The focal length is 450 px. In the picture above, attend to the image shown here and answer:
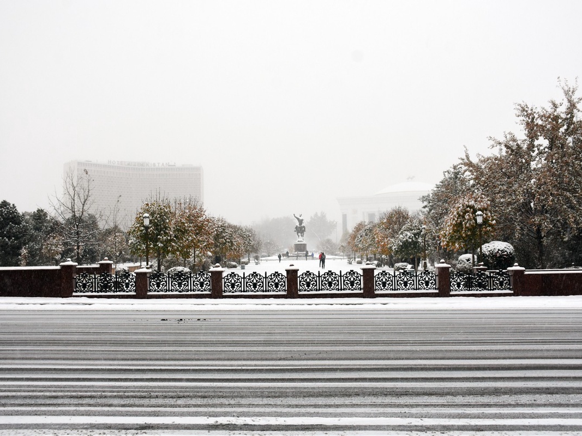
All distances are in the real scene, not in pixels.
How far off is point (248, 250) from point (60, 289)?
33.4 metres

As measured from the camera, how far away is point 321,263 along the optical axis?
43.2 m

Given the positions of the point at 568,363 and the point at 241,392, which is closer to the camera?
the point at 241,392

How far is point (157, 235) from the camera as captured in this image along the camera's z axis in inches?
1049

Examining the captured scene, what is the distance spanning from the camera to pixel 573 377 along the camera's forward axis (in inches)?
251

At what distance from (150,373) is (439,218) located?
38.0m

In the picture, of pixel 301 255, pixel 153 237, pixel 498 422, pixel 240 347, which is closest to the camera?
pixel 498 422

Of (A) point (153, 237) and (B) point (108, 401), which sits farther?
(A) point (153, 237)

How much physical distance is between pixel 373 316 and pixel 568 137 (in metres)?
21.5

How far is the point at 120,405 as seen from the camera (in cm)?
552

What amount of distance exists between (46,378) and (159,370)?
1.60 m

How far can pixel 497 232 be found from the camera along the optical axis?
28797mm

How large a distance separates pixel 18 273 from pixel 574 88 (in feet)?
103

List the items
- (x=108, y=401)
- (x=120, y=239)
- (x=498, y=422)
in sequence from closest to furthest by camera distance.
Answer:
(x=498, y=422)
(x=108, y=401)
(x=120, y=239)

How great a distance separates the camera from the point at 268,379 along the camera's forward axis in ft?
21.3

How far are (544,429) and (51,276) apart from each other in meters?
18.8

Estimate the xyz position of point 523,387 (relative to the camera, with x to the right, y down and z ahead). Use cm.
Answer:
(311, 228, 593)

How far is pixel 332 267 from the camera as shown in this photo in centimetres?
4296

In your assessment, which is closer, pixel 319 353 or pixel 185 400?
pixel 185 400

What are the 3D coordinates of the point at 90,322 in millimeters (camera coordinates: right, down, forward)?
(-5506, 2869, 12396)

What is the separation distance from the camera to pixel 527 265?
30135mm

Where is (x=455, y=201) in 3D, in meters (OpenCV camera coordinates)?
(12.01, -1.17, 32.53)

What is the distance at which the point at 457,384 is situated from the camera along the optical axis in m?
6.12
